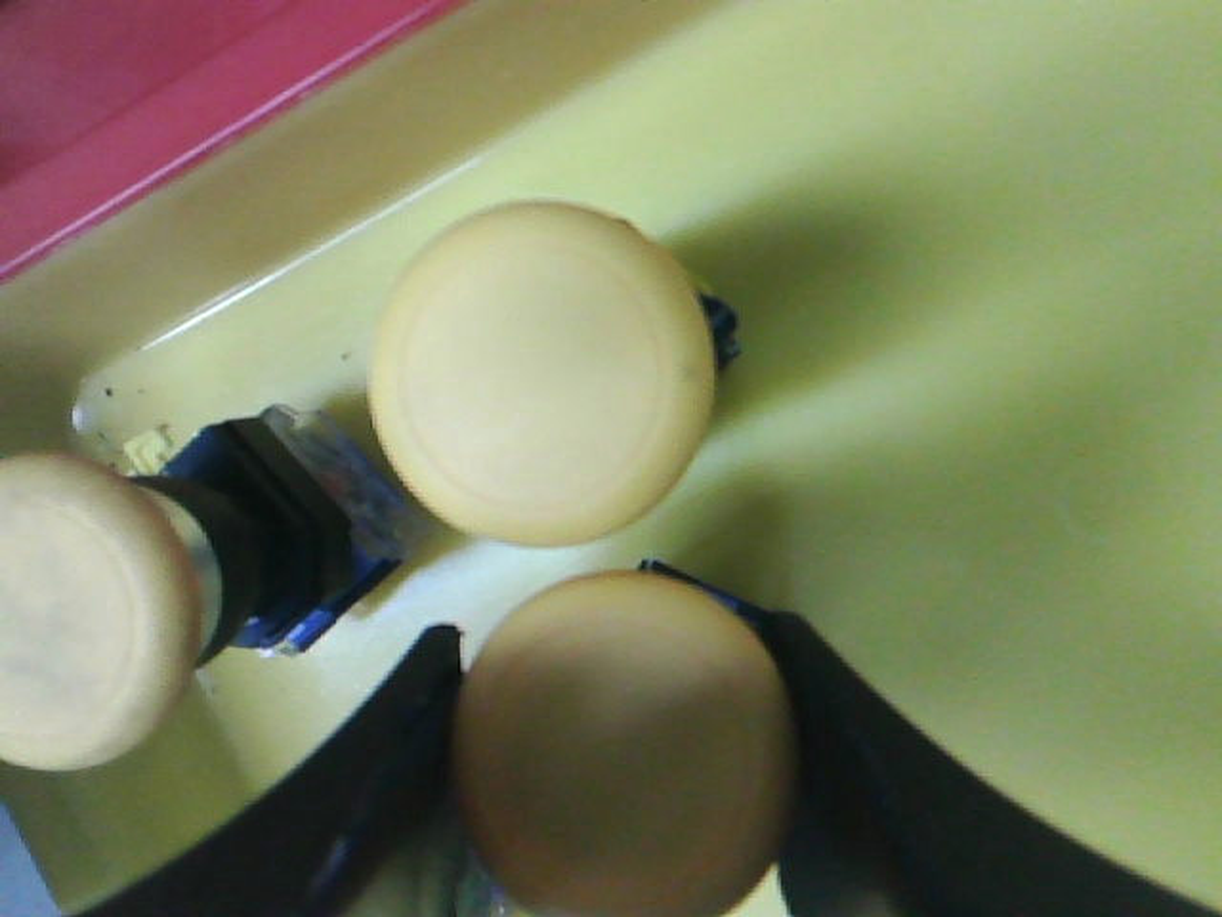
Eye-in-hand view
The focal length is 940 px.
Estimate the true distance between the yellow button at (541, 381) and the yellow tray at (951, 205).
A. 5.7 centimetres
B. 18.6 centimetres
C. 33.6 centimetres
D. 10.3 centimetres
D.
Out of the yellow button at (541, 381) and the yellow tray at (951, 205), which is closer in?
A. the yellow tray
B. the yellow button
B.
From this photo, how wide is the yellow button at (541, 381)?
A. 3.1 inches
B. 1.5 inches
B.
